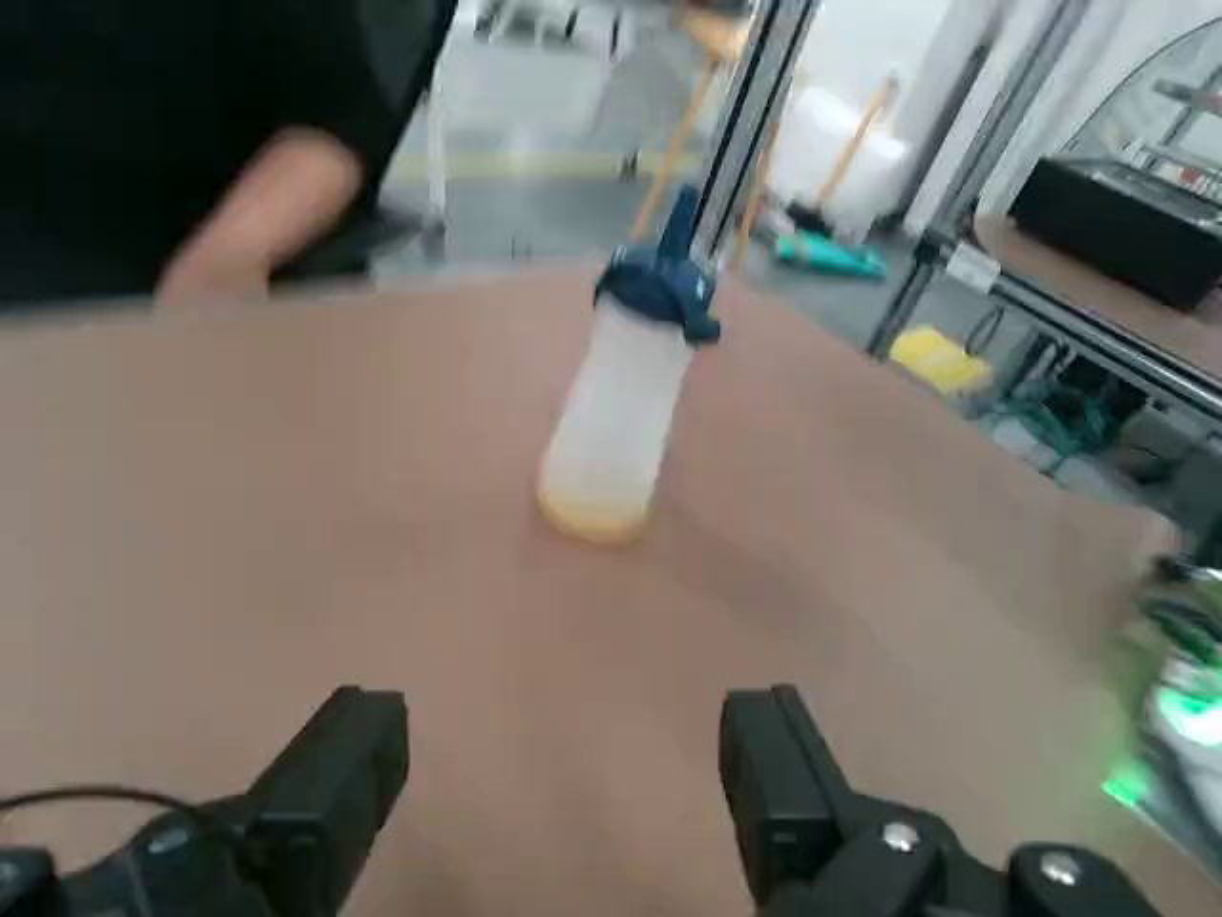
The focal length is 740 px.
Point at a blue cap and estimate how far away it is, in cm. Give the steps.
Pixel: (652, 281)
Edge pixels: (597, 285), (694, 265)
Span in pixels = √((694 − 597)² + (285 − 265)²) = 99 px
Actual span ≈ 4.6 cm
Depth = focal length × actual span ÷ span in pixels = 740 × 4.6 ÷ 99 = 34.4 cm
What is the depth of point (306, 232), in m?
0.754
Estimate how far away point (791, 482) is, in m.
0.527
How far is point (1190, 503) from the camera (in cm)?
219.9
